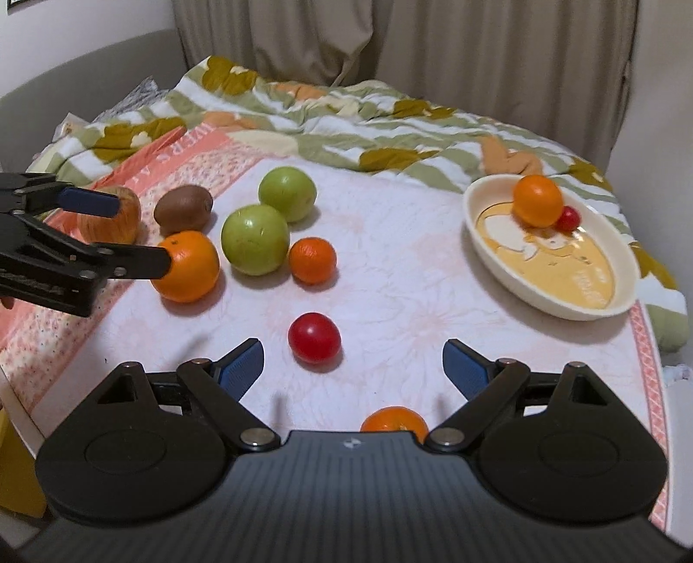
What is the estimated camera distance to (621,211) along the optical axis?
68.8 cm

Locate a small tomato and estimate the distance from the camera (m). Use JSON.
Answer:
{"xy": [568, 218], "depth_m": 0.295}

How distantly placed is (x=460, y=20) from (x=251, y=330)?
55.31 inches

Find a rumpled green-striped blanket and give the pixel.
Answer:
(346, 117)

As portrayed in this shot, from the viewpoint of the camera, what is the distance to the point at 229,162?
0.40 metres

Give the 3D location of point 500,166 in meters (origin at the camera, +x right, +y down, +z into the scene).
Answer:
(0.408, -0.271, 0.782)

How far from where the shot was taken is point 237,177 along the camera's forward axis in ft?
1.21

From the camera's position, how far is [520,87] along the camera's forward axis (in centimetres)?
108.8

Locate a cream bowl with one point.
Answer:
(615, 302)

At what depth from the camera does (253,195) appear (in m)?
0.34

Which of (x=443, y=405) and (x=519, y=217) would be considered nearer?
(x=443, y=405)

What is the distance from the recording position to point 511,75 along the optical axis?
106.5 centimetres

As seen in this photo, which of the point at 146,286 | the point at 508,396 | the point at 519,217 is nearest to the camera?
the point at 508,396

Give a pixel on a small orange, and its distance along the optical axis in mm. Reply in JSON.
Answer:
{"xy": [394, 423], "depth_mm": 148}

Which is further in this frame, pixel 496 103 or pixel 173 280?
pixel 496 103

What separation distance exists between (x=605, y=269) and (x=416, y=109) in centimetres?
101.2

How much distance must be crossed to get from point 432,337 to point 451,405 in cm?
5.2

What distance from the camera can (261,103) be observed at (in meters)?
0.95

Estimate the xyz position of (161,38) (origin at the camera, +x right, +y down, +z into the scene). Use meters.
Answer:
(-0.951, -1.150, 1.111)

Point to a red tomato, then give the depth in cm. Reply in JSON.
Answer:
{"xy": [314, 338], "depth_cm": 19.1}

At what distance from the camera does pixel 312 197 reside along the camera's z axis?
29.1cm

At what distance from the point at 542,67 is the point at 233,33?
56.36 inches
